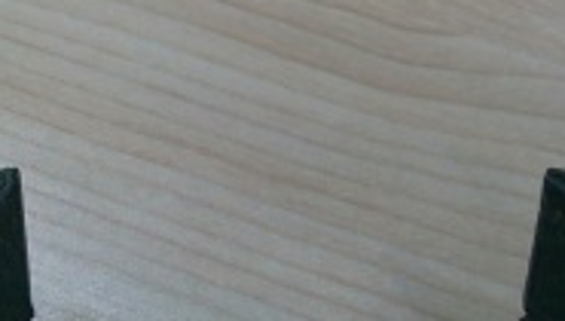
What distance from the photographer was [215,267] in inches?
4.75

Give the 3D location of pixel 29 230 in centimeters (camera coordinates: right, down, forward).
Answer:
(-4.8, 1.3, 12.1)

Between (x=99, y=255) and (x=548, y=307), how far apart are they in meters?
0.074

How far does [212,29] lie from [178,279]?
0.060 metres

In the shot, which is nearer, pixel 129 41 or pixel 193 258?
pixel 193 258

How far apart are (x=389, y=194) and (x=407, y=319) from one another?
25mm

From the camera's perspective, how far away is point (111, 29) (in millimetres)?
147

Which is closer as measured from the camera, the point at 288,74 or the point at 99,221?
the point at 99,221

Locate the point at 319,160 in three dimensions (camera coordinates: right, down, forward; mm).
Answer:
(7, 0, 134)

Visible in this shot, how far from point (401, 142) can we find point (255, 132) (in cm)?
3.0

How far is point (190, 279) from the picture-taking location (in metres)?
0.119

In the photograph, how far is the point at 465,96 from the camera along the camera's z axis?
14.6 centimetres

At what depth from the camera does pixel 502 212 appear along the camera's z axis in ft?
0.433

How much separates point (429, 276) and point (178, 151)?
0.053 metres

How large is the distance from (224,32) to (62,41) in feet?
0.119

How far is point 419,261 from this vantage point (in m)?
0.125

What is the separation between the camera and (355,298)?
0.120m

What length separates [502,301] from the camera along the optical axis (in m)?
0.122

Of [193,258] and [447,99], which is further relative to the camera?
[447,99]

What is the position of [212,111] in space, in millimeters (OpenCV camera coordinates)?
(-15, -10, 138)

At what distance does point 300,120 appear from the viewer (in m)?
0.139
